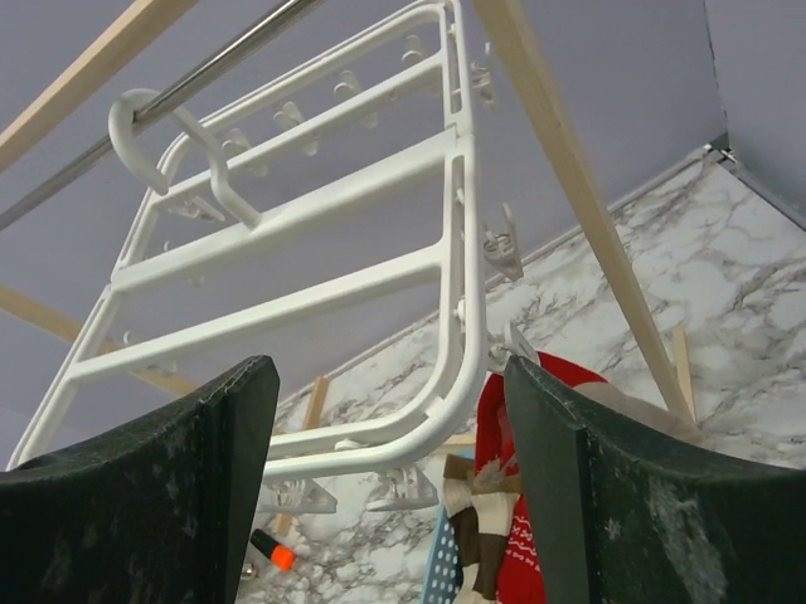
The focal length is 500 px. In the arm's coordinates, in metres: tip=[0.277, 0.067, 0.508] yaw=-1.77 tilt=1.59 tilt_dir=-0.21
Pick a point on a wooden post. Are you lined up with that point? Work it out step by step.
Wooden post: at (505, 19)
Where the gripper would land if it went straight down: (455, 422)
Gap right in the image: about 0.069 m
Gap up in the image: about 0.121 m
Image right, in the arm's axes = (cos(yaw), sin(yaw)) = (cos(-1.77), sin(-1.77)) = (-0.198, -0.980)
Image up, in the arm's axes = (-sin(yaw), cos(yaw)) = (0.980, -0.198)
Move = gap right * image right + gap up * image up = 0.069 * (-0.198, -0.980) + 0.121 * (0.980, -0.198) = (0.105, -0.092) m
Goal = tip + move = (0.277, 0.067) + (0.105, -0.092) = (0.382, -0.025) m
Distance to move = sqrt(0.105^2 + (-0.092)^2) = 0.140 m
Lined up (within 0.02 m)? 0.140 >= 0.02, so no
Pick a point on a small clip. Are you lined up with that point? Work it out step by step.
Small clip: at (501, 252)
Where the gripper would land if it went straight down: (455, 422)
Gap right in the image: about 0.015 m
Gap up in the image: about 0.115 m
Image right, in the arm's axes = (cos(yaw), sin(yaw)) = (cos(-1.77), sin(-1.77)) = (-0.198, -0.980)
Image up, in the arm's axes = (-sin(yaw), cos(yaw)) = (0.980, -0.198)
Move = gap right * image right + gap up * image up = 0.015 * (-0.198, -0.980) + 0.115 * (0.980, -0.198) = (0.110, -0.037) m
Goal = tip + move = (0.277, 0.067) + (0.110, -0.037) = (0.387, 0.030) m
Distance to move = sqrt(0.110^2 + (-0.037)^2) = 0.116 m
Lined up (within 0.02 m)? 0.116 >= 0.02, so no
